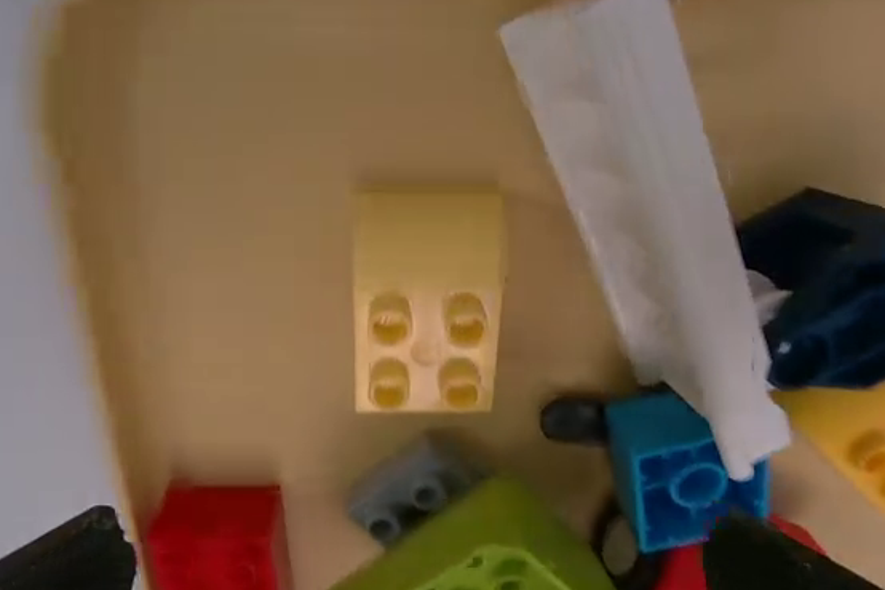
the small yellow block seen at (430, 248) max extent - 50 millimeters
the small yellow block seen at (430, 248) grasp width - 32 millimeters
depth of the small yellow block seen at (430, 248) - 134 millimeters
depth at the tan tray - 133 millimeters
